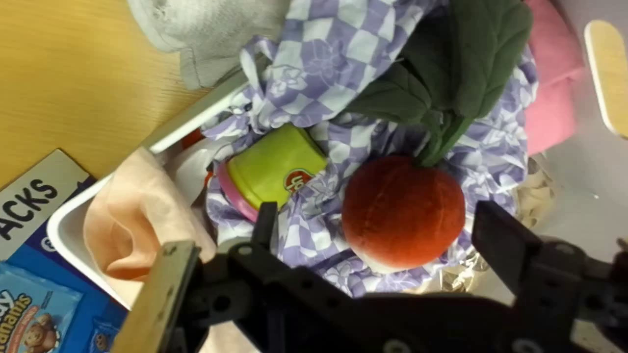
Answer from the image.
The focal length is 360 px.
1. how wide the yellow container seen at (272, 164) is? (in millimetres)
38 mm
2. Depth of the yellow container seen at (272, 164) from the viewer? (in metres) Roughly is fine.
0.21 m
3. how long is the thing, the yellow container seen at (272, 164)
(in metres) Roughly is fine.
0.06 m
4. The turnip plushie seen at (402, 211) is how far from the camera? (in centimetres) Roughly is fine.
20 cm
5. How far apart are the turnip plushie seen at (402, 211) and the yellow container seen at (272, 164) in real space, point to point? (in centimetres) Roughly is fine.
8 cm
